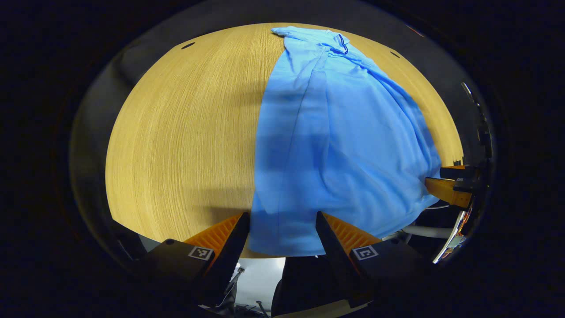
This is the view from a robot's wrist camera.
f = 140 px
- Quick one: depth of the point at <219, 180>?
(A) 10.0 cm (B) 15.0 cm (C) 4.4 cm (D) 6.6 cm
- B
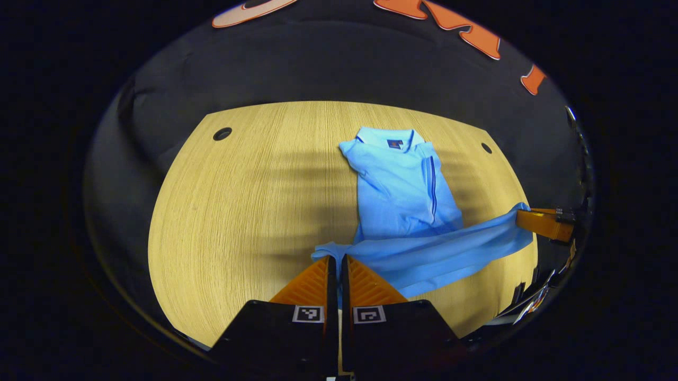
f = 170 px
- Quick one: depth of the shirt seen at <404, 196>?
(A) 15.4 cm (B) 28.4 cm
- B
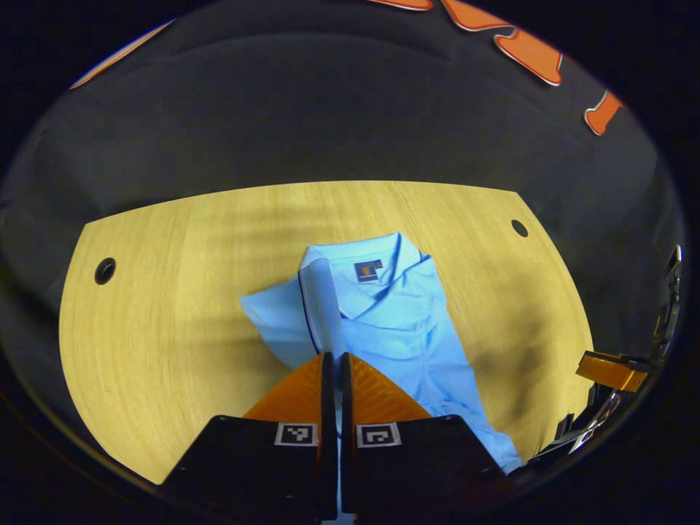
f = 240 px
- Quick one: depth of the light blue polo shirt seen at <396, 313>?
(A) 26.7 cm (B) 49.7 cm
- A
